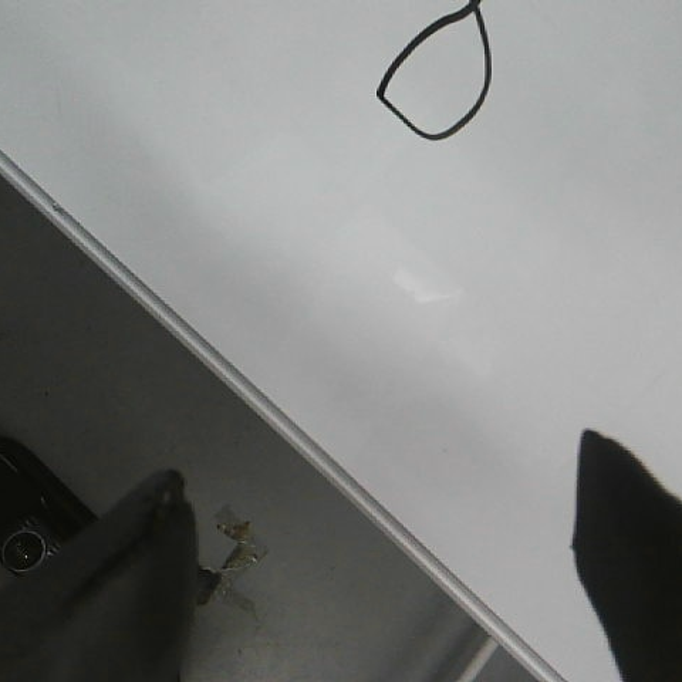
Sideways move to line up with the whiteboard near column 603, row 259, please. Use centimeters.
Answer: right by 10.1cm
How far does the arm still need to advance before the fingertips are even with the whiteboard near column 603, row 259 (centimeters)?
Answer: 22.2cm
